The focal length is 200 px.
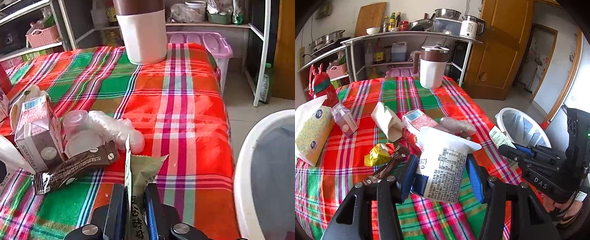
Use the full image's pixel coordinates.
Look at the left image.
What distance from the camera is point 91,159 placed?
18.0cm

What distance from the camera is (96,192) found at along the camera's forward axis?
0.17m

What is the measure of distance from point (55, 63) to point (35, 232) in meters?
0.39

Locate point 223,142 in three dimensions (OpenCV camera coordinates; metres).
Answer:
(0.078, 0.022, 0.196)

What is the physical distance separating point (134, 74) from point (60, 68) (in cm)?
19.5

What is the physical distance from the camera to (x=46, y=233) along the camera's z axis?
0.14 m

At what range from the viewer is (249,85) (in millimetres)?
1197

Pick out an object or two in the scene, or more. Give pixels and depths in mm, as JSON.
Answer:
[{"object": "pink milk carton", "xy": [38, 129], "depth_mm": 166}, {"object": "flat green sachet", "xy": [139, 182], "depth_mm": 112}, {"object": "white bin", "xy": [242, 182], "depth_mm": 150}]

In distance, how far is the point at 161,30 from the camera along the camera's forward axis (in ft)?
1.08

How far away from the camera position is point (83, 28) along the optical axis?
43.54 inches

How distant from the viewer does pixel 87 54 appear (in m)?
0.43

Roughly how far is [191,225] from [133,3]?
311mm

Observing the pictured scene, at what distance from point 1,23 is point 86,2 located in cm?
56.2

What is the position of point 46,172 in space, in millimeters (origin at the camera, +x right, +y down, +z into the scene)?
(-101, 52, 180)

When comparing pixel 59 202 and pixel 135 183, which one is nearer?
pixel 135 183

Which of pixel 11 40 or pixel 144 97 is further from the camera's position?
pixel 11 40

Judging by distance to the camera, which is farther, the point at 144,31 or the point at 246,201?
the point at 144,31

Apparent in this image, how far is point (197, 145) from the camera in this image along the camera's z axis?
0.634ft
